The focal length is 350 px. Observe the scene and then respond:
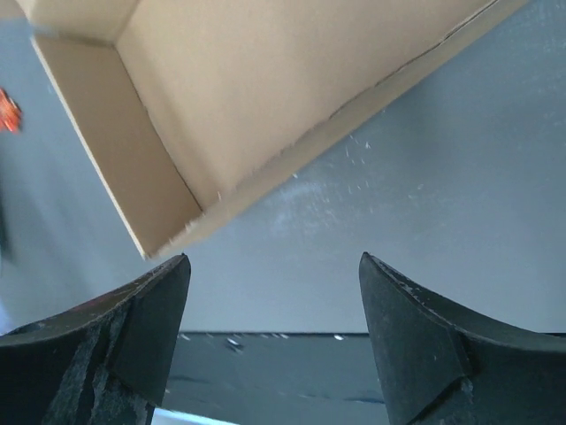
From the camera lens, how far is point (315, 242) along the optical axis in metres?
0.265

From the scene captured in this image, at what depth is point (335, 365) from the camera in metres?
0.293

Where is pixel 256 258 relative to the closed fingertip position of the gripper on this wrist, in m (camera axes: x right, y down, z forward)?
(-0.019, 0.017, 0.150)

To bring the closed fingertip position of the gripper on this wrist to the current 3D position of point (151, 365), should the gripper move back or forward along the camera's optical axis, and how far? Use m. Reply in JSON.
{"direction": "back", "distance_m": 0.044}

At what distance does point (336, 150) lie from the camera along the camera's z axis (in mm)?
233

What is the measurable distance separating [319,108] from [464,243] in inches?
4.93

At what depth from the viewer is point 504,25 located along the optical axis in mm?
171

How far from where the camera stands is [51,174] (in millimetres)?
402

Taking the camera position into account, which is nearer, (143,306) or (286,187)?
(143,306)

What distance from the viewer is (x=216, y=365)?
372 millimetres

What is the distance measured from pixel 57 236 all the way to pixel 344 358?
15.35 inches

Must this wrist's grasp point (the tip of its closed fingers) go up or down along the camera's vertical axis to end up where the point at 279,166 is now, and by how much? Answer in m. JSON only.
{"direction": "up", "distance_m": 0.056}

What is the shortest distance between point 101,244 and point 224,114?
245 millimetres

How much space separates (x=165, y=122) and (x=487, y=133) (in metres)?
0.238

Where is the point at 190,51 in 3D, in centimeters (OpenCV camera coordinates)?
(-6.9, -12.3, 25.8)

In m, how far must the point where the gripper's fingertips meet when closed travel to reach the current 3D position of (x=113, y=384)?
0.080

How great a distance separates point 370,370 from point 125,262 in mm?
285

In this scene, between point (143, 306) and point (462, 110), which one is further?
point (462, 110)

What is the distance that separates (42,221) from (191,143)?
0.980ft

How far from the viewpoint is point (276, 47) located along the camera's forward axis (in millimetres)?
227

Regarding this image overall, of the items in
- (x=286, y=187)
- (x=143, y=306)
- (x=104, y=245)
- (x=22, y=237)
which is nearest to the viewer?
(x=143, y=306)

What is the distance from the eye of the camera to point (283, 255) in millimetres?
283

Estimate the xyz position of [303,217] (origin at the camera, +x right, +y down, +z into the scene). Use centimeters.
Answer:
(1.6, 0.1, 26.2)

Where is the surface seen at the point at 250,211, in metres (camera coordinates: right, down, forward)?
(-0.026, -0.004, 0.283)

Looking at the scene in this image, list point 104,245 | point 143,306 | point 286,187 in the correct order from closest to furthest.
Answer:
point 143,306 → point 286,187 → point 104,245

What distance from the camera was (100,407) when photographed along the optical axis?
75mm

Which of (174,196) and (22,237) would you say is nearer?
(174,196)
